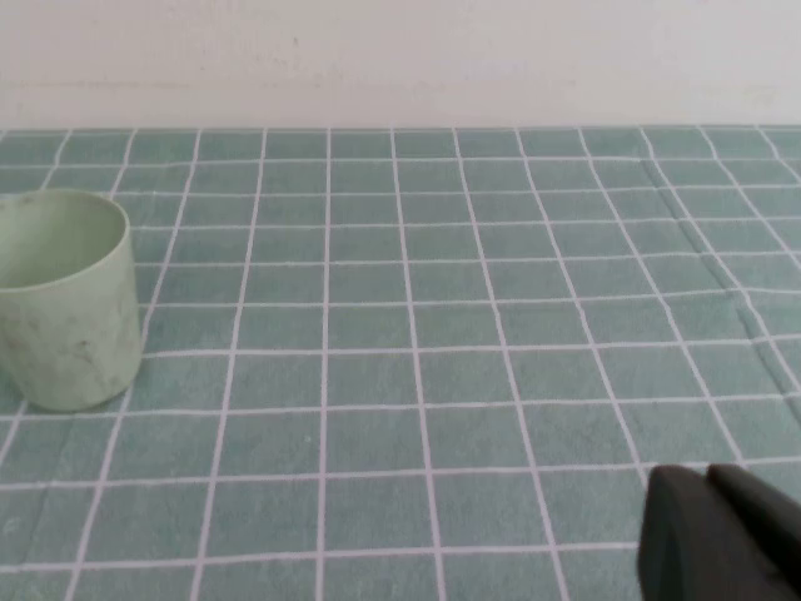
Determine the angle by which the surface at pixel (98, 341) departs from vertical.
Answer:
7 degrees.
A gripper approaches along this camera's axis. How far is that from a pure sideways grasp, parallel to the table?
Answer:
40 degrees.
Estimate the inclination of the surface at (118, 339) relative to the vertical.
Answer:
7 degrees.
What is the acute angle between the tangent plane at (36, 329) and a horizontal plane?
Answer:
83 degrees.
